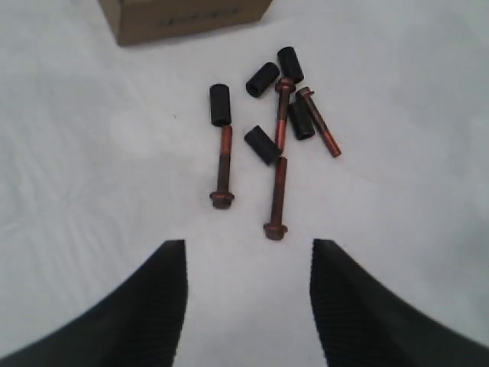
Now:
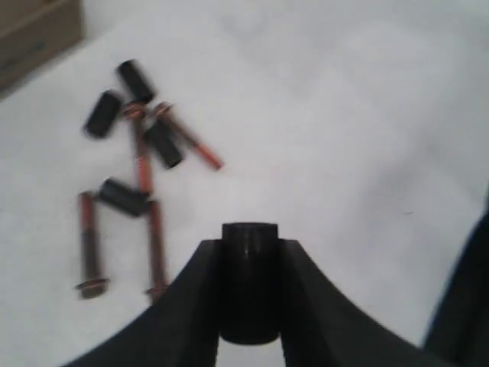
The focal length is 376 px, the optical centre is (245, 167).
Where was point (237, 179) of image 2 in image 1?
[348, 168]
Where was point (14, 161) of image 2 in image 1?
[193, 89]
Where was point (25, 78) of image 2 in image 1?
[216, 33]
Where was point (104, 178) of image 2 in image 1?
[253, 125]
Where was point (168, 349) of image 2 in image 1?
on the gripper
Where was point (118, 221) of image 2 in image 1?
[252, 162]
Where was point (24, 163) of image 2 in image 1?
[199, 93]
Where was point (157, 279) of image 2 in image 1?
[274, 217]
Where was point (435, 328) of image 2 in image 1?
out of view
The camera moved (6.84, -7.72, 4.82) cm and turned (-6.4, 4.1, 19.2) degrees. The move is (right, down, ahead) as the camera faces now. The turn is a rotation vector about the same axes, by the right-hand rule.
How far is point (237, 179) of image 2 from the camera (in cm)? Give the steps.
Same point in image 1: (348, 168)
Lens distortion: small
Without the rotation = (348, 168) rotated by (6.4, -4.1, -19.2) degrees = (309, 98)
Disparity in y = 98 - 179 = -81 px
Pixels from centre = 98 - 167 = -69 px
Depth = (focal length * move down - pixels from centre * move ahead) / disparity = (376 * (-7.72) - (-69) * 4.82) / (-81) = (-2902.72 - (-332.58)) / (-81) = -2570.14 / (-81) = 31.7 cm
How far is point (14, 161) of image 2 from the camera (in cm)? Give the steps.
Same point in image 1: (193, 89)
Lens distortion: small
Without the rotation = (193, 89) rotated by (6.4, -4.1, -19.2) degrees = (133, 70)
Disparity in x = 133 - 14 = 119 px
Pixels from centre = 133 - 245 = -112 px
Depth = (focal length * move right - pixels from centre * move ahead) / disparity = (376 * 6.84 - (-112) * 4.82) / 119 = (2571.84 - (-539.84)) / 119 = 3111.68 / 119 = 26.1 cm
